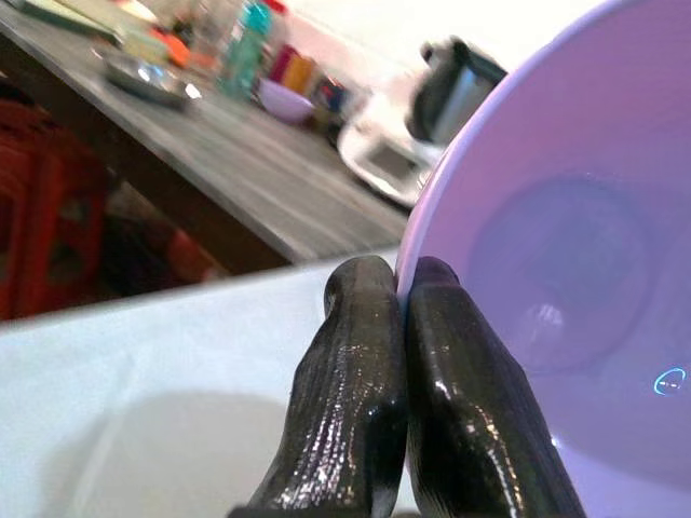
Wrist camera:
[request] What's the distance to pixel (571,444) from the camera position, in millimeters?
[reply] The z-distance from the camera to pixel (571,444) is 143 mm.
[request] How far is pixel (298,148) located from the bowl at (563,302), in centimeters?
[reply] Pixel (298,148) and the bowl at (563,302) are 76.7 cm apart.
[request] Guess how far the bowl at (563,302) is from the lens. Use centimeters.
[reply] Measured from the camera, the bowl at (563,302) is 14.0 cm away.
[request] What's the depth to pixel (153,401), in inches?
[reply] Pixel (153,401) appears at a camera distance of 7.9 in.
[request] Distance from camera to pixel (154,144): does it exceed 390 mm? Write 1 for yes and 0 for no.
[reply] 1
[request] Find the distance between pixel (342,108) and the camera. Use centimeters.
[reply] Pixel (342,108) is at a depth of 109.4 cm.
